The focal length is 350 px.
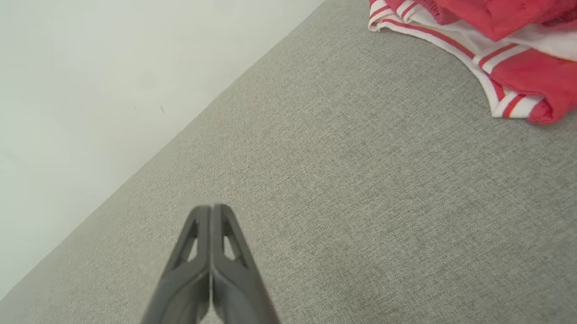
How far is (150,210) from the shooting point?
1.154 ft

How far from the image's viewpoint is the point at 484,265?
0.537 ft

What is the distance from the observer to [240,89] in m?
0.42

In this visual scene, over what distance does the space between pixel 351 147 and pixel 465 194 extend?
77 mm

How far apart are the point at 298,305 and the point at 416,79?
162mm

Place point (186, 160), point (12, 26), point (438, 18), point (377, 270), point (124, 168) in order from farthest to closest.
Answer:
point (124, 168) → point (12, 26) → point (186, 160) → point (438, 18) → point (377, 270)

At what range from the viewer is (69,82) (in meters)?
0.55

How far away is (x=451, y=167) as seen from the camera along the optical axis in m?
0.20

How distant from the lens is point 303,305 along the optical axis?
0.629ft

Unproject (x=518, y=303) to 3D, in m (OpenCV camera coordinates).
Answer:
(0.091, 0.057, 0.150)

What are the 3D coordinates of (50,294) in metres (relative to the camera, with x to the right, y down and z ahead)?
(-0.293, 0.163, 0.375)

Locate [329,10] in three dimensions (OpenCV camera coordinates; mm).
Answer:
(41, -162, 413)

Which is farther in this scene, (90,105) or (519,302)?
(90,105)

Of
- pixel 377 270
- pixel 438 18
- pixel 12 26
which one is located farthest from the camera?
pixel 12 26

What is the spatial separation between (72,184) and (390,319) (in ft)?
2.19

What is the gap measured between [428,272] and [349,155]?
0.301ft

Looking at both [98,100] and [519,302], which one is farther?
[98,100]

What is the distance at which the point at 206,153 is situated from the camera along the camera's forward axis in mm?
358

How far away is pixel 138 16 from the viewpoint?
1.768 feet

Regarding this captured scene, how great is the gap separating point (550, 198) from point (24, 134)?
2.333 ft

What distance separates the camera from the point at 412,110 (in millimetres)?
236

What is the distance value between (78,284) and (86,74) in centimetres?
36.7
